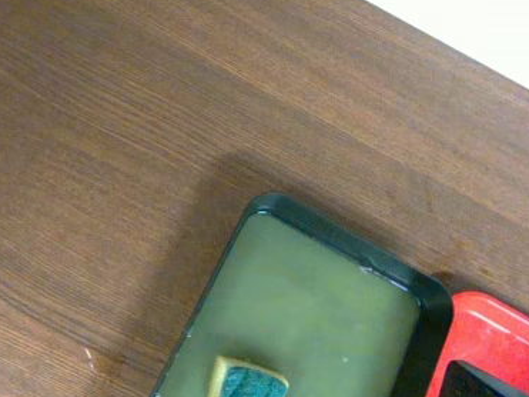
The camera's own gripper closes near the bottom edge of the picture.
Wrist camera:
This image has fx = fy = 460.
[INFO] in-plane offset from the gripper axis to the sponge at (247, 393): 2.4 cm right / 18.9 cm down
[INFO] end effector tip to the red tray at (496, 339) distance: 40.9 cm
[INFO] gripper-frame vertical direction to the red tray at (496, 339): down
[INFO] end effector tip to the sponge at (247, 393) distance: 26.3 cm
